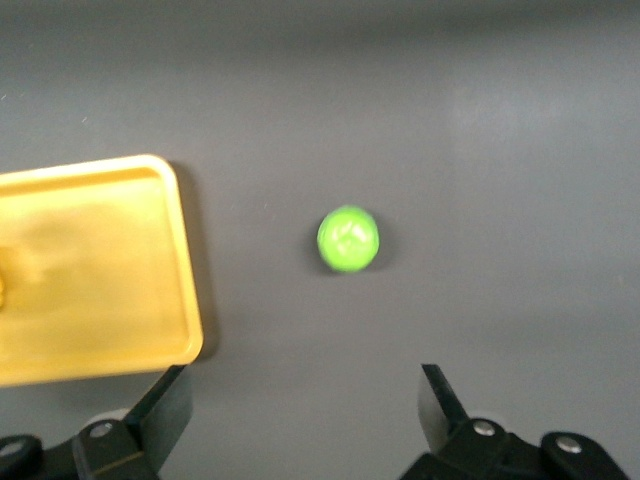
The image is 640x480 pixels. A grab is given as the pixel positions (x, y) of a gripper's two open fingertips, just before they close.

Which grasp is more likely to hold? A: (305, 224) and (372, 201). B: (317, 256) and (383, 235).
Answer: B

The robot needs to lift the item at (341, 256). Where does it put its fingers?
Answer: [[310, 248], [384, 229]]

